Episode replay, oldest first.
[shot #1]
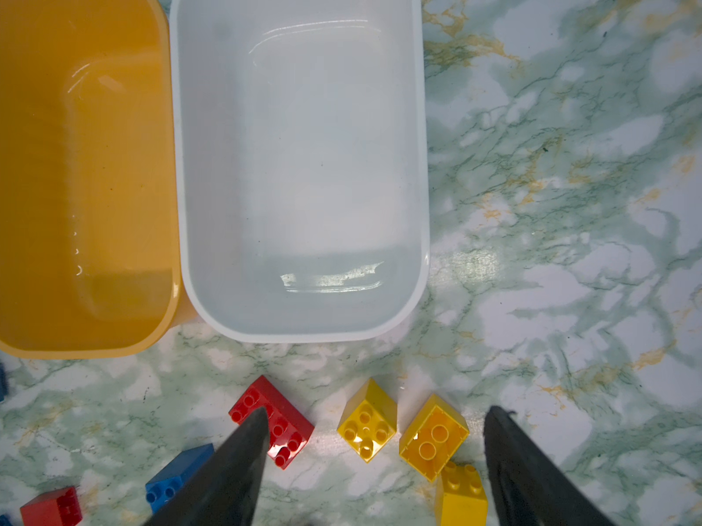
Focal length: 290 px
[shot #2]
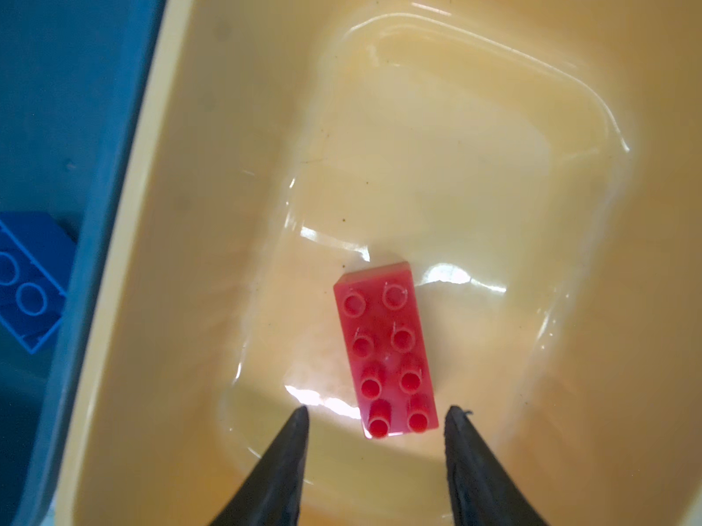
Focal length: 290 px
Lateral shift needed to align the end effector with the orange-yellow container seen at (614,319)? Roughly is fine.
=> right 91 millimetres
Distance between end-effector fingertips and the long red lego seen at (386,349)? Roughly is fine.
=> 29 millimetres
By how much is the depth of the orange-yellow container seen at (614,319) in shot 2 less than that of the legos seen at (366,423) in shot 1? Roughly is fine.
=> 100 millimetres
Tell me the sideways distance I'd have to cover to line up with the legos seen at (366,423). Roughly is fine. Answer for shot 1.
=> left 4 millimetres
